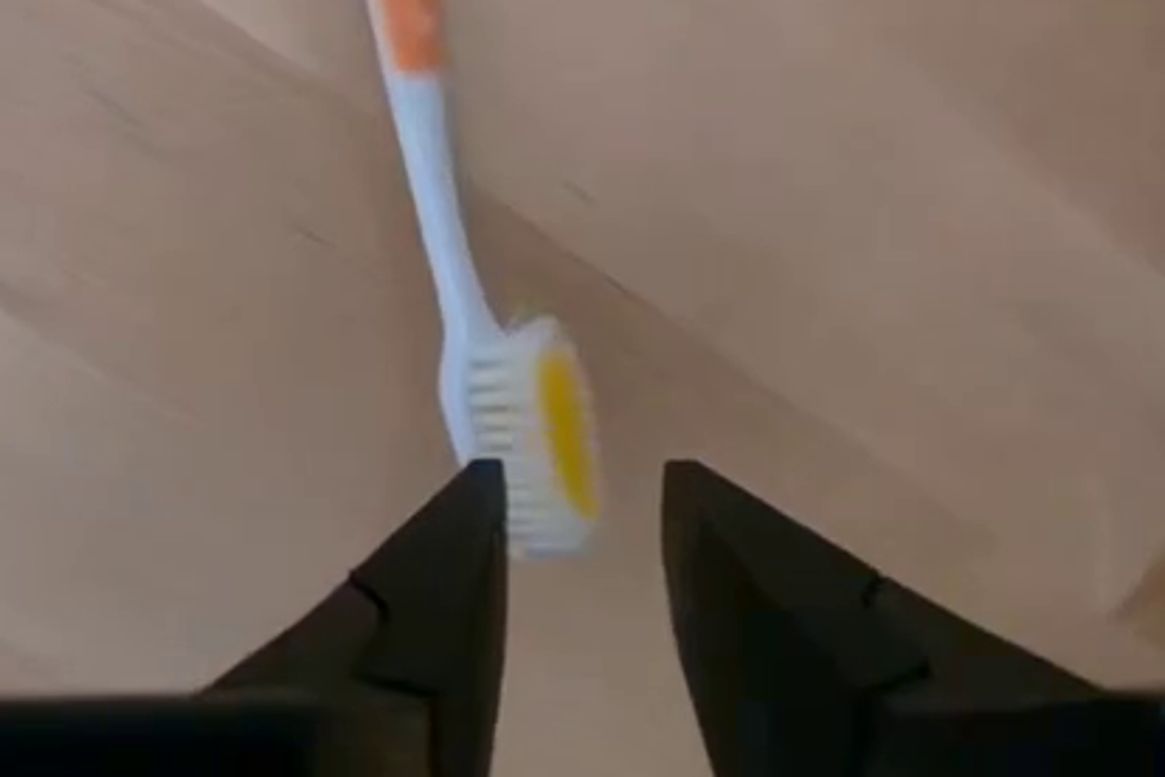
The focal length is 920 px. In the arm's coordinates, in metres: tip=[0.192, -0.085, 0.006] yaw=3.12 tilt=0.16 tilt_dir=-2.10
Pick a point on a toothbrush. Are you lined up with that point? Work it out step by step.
Toothbrush: at (516, 403)
Going straight down, the gripper lands at: (580, 464)
Gap right in the image ≈ -0.008 m
Gap up in the image ≈ 0.009 m
Image right, in the arm's axes = (cos(yaw), sin(yaw)) = (cos(3.12), sin(3.12)) = (-1.000, 0.022)
Image up, in the arm's axes = (-sin(yaw), cos(yaw)) = (-0.022, -1.000)
Move = gap right * image right + gap up * image up = -0.008 * (-1.000, 0.022) + 0.009 * (-0.022, -1.000) = (0.008, -0.009) m
New position = tip + move = (0.192, -0.085) + (0.008, -0.009) = (0.200, -0.094) m
Distance to move = sqrt(0.008^2 + (-0.009)^2) = 0.012 m
Lined up (within 0.02 m)? 0.012 < 0.02, so yes
